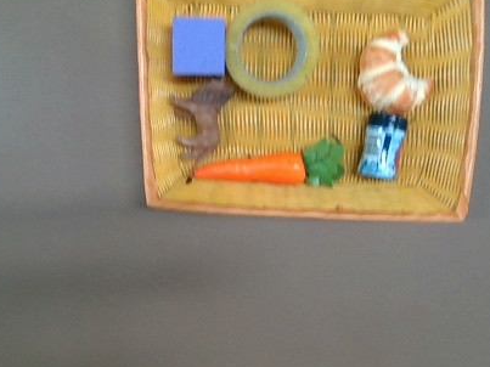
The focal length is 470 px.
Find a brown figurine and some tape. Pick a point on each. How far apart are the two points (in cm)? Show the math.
Brown figurine: pixel (204, 105), depth ≈ 58.5 cm
Tape: pixel (277, 10), depth ≈ 56.1 cm
Difference in the image plane ≈ 14.0 cm
Depth difference = 58.5 - 56.1 = 2.4 cm
Total distance = √(difference in the image plane² + depth difference²) = √(14.0² + 2.4²) = 14.2 cm
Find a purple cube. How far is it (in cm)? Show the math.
Position in the image: (196, 35)
Edges: (198, 17), (198, 75)
Size in pixels = 75 - 17 = 58 px
True size ≈ 6.4 cm
Distance = focal length · true size / size in pixels = 470 · 6.4 / 58 = 51.9 cm
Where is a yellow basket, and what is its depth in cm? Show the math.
Position in the image: (353, 1)
Edges: (140, 84), (479, 94)
Size in pixels = √((479 - 140)² + (94 - 84)²) = 339 px
True size ≈ 40.0 cm
Distance = focal length · true size / size in pixels = 470 · 40.0 / 339 = 55.5 cm
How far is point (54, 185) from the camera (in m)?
0.627
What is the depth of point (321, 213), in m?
0.576
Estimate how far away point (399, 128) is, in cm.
57.5
